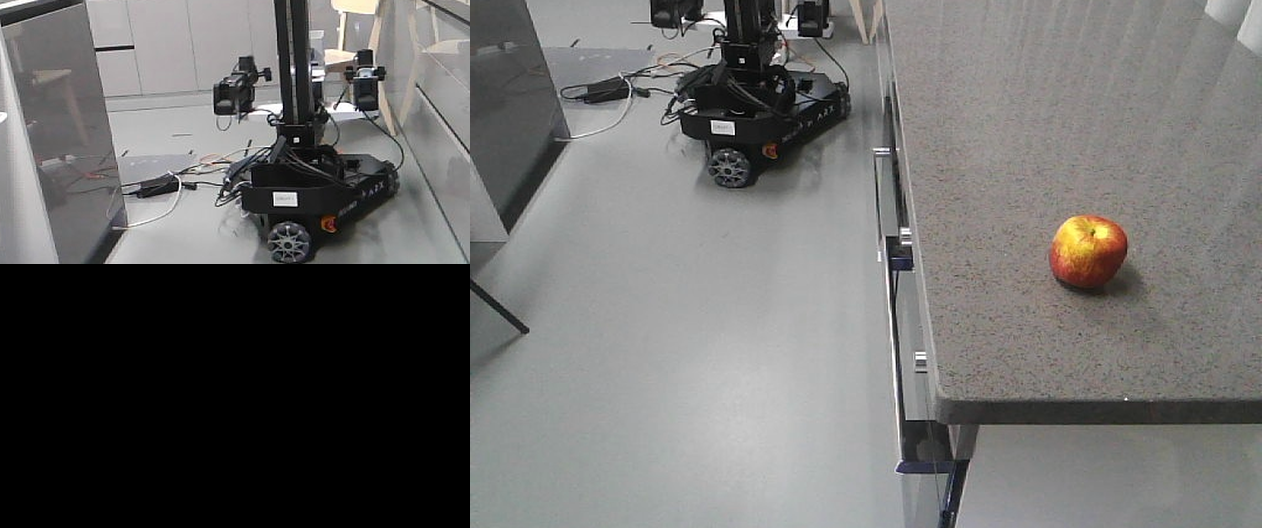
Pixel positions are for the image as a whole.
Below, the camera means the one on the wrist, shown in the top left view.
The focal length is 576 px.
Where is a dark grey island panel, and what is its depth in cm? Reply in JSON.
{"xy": [58, 133], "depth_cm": 178.4}
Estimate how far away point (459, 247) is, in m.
1.904
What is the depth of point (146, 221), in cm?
241.1
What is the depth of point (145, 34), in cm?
404.2
